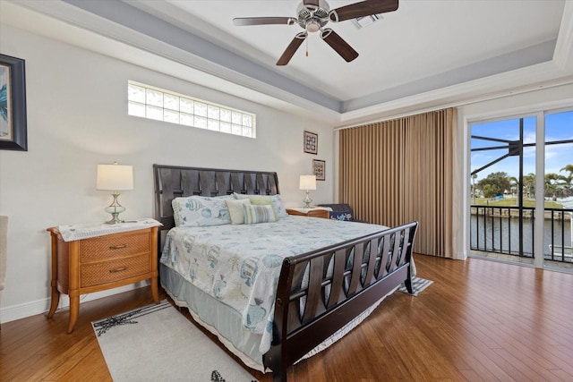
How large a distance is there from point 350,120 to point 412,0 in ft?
8.98

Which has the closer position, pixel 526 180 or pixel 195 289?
pixel 195 289

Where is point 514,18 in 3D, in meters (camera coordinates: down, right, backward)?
(-1.81, 2.38, -2.65)

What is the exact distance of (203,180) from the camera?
10.9 ft

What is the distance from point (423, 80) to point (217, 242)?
4.08 m

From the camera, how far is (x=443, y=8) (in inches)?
98.6

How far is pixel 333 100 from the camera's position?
5.05 m

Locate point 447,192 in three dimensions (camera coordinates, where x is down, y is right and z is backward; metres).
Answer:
(0.03, 2.60, -4.11)

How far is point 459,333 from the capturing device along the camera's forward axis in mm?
1988

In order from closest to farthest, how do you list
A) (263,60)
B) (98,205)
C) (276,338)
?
(276,338)
(98,205)
(263,60)

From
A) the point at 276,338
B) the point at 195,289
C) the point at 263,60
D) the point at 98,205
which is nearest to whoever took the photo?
the point at 276,338

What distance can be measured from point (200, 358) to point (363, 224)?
1.98 metres

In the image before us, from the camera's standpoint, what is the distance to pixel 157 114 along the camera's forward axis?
122 inches

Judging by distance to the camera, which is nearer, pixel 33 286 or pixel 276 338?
pixel 276 338

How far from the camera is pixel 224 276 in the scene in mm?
1773

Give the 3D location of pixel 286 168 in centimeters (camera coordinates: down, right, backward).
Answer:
(-41, -1, -460)

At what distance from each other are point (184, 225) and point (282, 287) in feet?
5.67

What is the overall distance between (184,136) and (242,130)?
3.21ft

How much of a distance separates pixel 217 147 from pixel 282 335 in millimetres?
2790

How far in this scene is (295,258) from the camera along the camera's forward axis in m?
1.36

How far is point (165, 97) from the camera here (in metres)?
3.16

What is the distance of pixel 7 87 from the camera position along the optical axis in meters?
2.12

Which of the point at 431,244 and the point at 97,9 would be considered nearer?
the point at 97,9
